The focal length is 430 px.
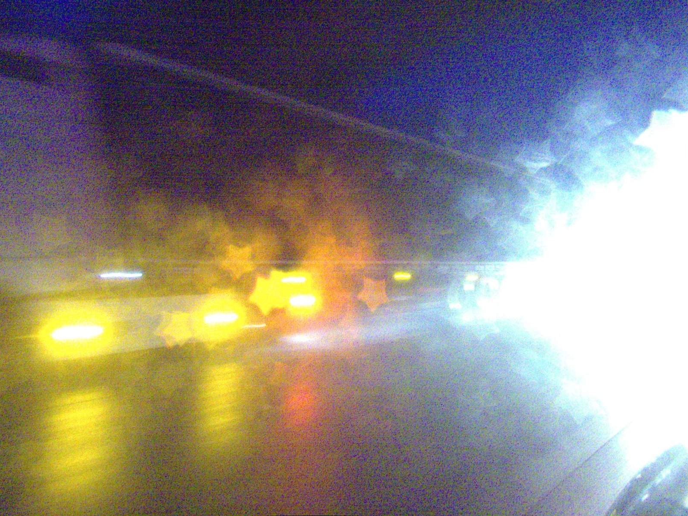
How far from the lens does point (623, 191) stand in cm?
3691

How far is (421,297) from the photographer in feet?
31.5

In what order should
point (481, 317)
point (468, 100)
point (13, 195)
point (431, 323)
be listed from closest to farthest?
1. point (468, 100)
2. point (13, 195)
3. point (431, 323)
4. point (481, 317)

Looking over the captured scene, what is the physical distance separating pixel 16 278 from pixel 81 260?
0.67 m

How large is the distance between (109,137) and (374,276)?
5.06 m

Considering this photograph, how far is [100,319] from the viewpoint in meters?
5.06

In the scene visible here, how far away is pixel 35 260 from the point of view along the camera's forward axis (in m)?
4.60

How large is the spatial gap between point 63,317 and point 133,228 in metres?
1.31

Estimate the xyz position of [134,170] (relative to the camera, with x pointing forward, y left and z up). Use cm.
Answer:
(534, 270, 109)

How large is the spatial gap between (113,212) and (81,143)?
87 centimetres

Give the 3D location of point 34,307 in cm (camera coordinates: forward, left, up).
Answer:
(452, 343, -53)

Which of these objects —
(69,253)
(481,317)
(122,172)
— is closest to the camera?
(69,253)

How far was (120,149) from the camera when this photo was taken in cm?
525

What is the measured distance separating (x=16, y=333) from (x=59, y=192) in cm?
159

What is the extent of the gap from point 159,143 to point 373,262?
14.7ft

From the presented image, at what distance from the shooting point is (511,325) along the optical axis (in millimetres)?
9297

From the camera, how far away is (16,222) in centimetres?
448

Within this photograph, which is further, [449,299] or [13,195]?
[449,299]

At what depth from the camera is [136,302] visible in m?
5.38

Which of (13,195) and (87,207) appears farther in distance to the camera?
(87,207)

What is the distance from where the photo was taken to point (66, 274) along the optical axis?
4817mm

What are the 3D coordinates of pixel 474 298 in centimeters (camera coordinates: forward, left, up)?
(1108, -329, -99)
